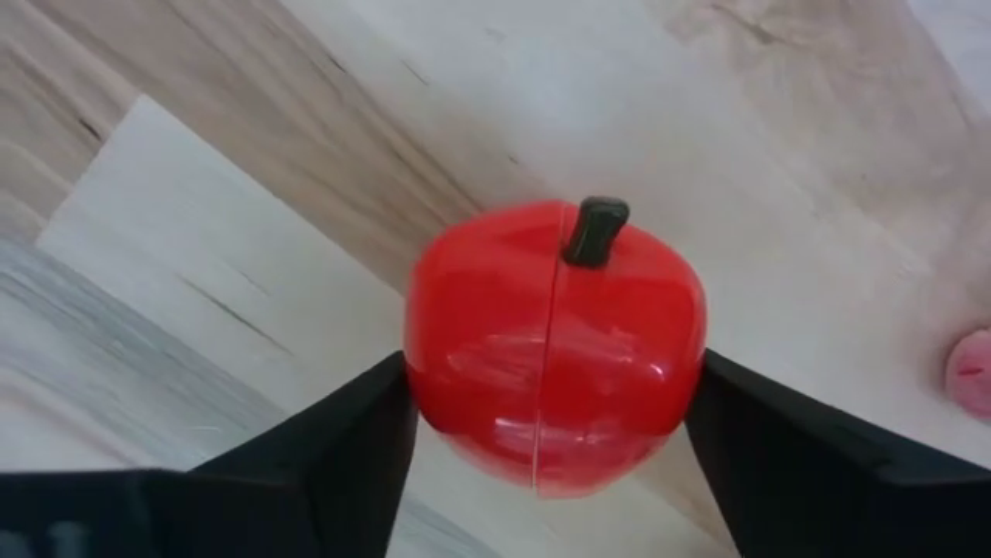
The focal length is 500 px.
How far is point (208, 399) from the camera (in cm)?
12.5
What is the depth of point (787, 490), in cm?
7.1
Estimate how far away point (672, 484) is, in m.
0.146
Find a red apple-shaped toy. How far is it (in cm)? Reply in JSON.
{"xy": [553, 344], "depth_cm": 7.9}
